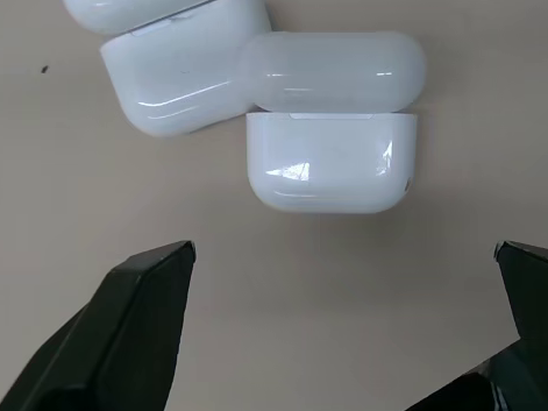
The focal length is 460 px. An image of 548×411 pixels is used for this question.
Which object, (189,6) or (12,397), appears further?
(189,6)

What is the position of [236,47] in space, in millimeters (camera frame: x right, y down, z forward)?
(-9, -40, 119)

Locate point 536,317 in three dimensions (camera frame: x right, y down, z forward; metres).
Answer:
(0.048, 0.021, 0.080)

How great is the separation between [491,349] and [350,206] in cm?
6.2

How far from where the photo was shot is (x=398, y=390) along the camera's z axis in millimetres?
141

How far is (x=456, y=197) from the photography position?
128 millimetres

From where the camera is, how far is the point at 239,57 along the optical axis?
11.9 cm

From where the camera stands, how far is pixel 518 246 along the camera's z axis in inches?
3.59

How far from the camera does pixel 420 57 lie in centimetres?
11.4

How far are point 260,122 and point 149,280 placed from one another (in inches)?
2.44

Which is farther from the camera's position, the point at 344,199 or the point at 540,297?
the point at 344,199

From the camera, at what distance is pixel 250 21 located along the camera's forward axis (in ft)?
0.393

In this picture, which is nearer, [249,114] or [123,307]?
[123,307]

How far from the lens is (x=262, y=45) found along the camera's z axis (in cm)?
11.8

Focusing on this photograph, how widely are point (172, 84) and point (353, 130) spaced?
0.049m

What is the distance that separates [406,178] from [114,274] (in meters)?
0.079

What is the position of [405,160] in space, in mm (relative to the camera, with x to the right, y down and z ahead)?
(35, -12, 120)

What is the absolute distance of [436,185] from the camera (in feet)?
0.423

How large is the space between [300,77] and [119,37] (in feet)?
0.168

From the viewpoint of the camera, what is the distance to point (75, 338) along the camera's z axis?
64mm

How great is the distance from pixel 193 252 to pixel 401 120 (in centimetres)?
6.2
